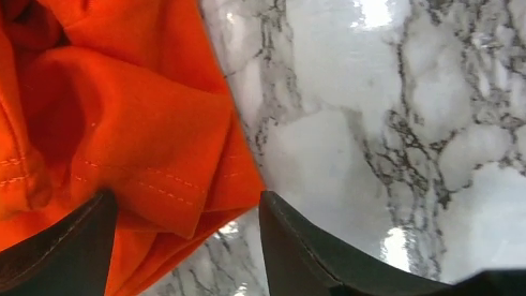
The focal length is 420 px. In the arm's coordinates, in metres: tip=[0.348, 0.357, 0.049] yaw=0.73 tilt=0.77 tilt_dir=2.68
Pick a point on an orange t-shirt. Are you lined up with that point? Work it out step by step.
Orange t-shirt: at (36, 68)
Going straight down, the gripper lands at: (186, 201)
Error right in the image ~ -0.049 m
Error up in the image ~ 0.047 m
Image right, in the arm's axes = (cos(yaw), sin(yaw)) = (cos(0.73), sin(0.73)) = (0.745, 0.667)
Image up, in the arm's axes = (-sin(yaw), cos(yaw)) = (-0.667, 0.745)
Move = error right * image right + error up * image up = -0.049 * (0.745, 0.667) + 0.047 * (-0.667, 0.745) = (-0.068, 0.002) m
New position = tip + move = (0.348, 0.357) + (-0.068, 0.002) = (0.280, 0.359) m
Length of the move = sqrt((-0.068)**2 + 0.002**2) = 0.068 m
Lined up (within 0.02 m)? 0.068 >= 0.02, so no
